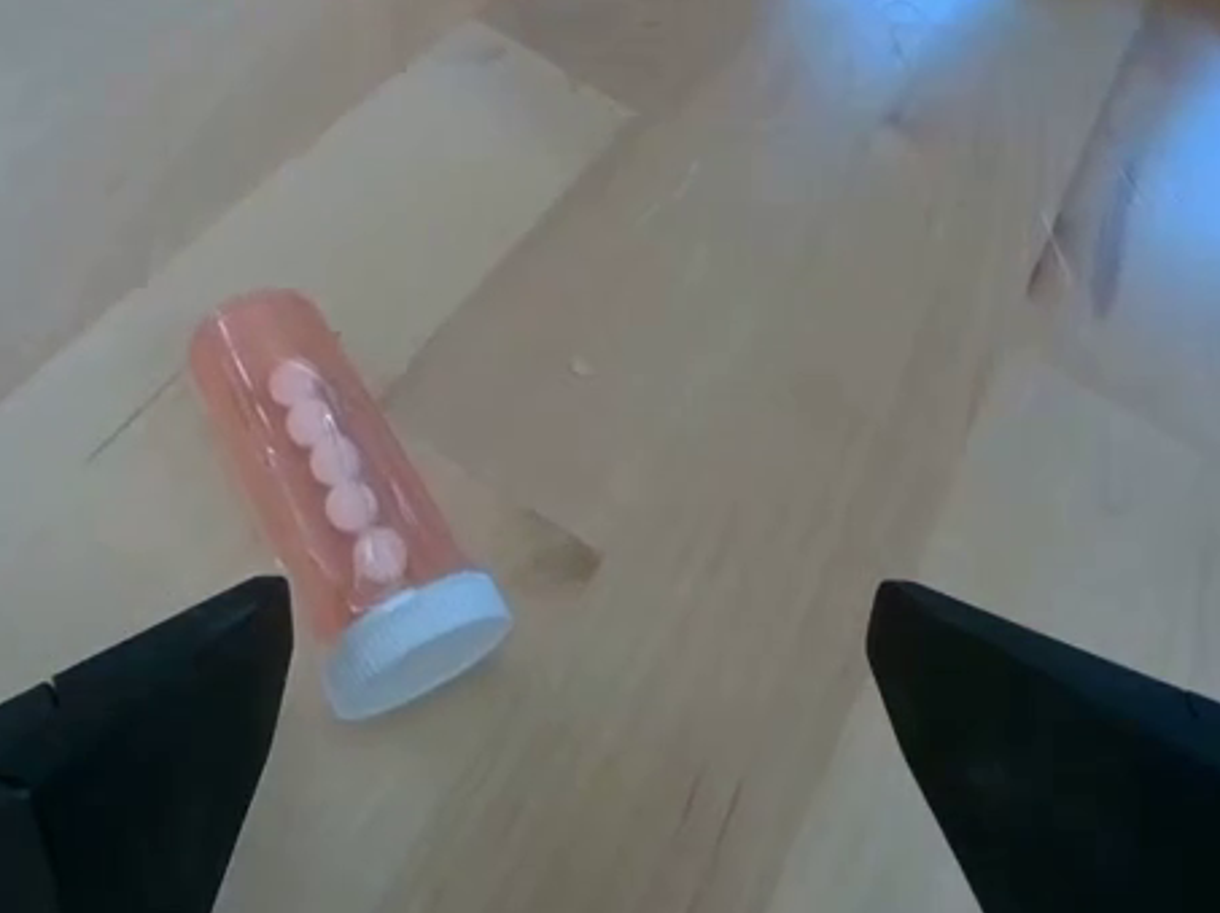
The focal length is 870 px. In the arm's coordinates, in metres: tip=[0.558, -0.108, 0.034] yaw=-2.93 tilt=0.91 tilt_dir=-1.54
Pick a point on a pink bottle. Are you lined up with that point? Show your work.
Pink bottle: at (337, 499)
Spot straight below the gripper: (527, 698)
Error right in the image ≈ -0.031 m
Error up in the image ≈ 0.026 m
Image right, in the arm's axes = (cos(yaw), sin(yaw)) = (cos(-2.93), sin(-2.93)) = (-0.978, -0.210)
Image up, in the arm's axes = (-sin(yaw), cos(yaw)) = (0.210, -0.978)
Move = error right × image right + error up × image up = -0.031 × (-0.978, -0.210) + 0.026 × (0.210, -0.978) = (0.036, -0.019) m
Goal = tip + move = (0.558, -0.108) + (0.036, -0.019) = (0.594, -0.127) m
Length of the move = √(0.036² + (-0.019)²) = 0.041 m
Lined up (within 0.02 m)? 0.041 ≥ 0.02, so no
